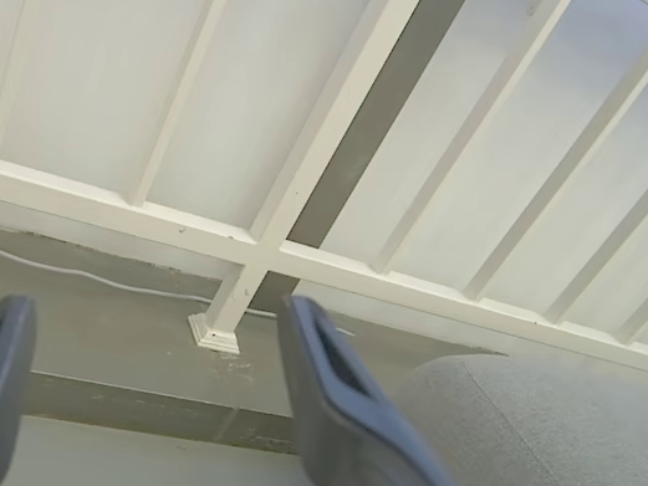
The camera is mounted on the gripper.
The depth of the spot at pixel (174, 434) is 78.5 cm.
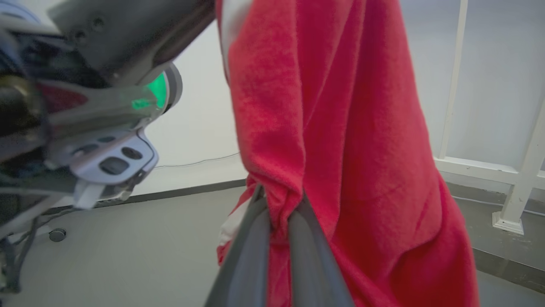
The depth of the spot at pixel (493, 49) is 61.9 cm.
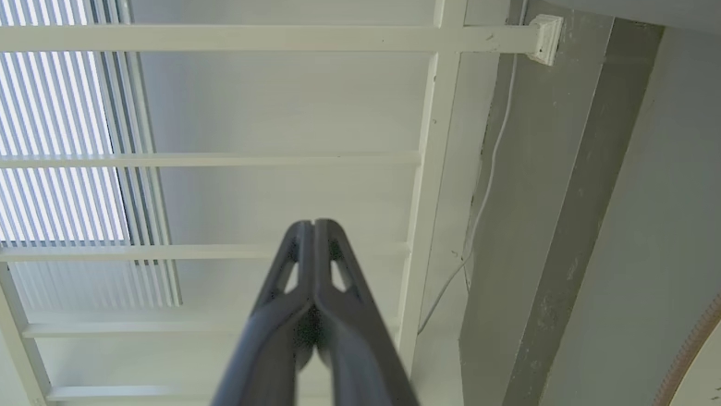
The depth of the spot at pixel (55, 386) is 95.2 cm.
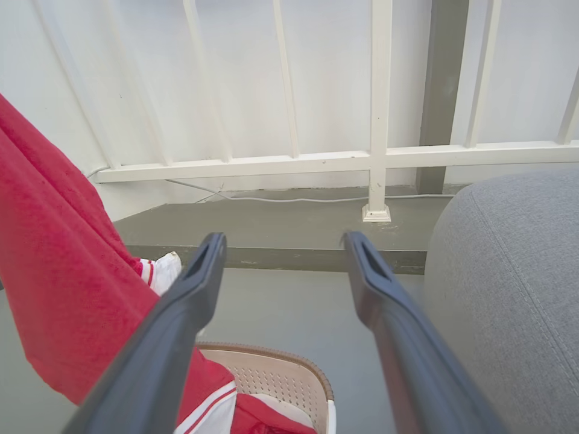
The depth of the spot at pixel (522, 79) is 75.5 cm.
